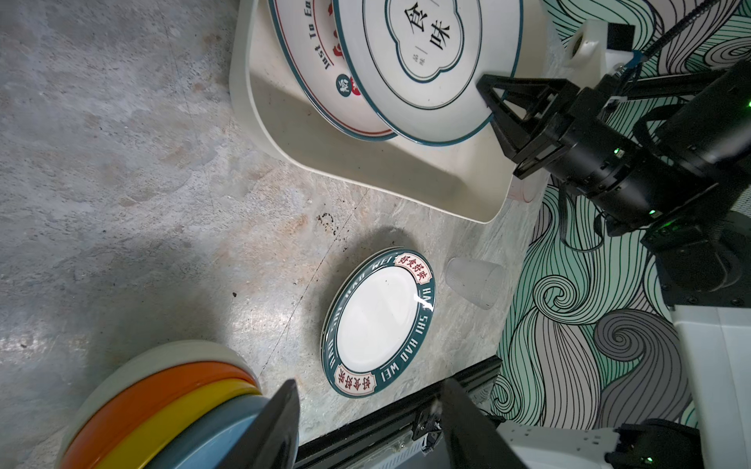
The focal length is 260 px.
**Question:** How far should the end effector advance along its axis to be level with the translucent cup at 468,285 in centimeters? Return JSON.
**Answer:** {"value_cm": 28.5}

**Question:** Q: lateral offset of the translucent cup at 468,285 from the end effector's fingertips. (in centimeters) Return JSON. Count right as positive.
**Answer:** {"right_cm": 16.3}

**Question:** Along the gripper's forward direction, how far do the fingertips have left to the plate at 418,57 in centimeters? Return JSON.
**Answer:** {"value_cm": 23.2}

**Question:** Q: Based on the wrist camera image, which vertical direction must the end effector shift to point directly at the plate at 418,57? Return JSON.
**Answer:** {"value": "up"}

